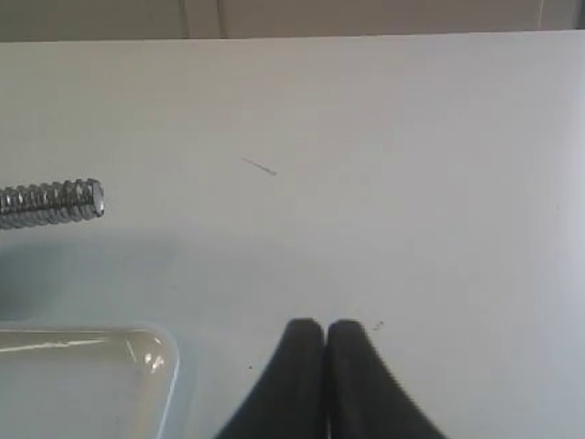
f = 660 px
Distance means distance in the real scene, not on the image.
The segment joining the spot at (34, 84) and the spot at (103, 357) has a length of 36.3 cm.
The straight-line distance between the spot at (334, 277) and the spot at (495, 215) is 11.9 cm.
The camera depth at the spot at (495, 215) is 42.0 cm.
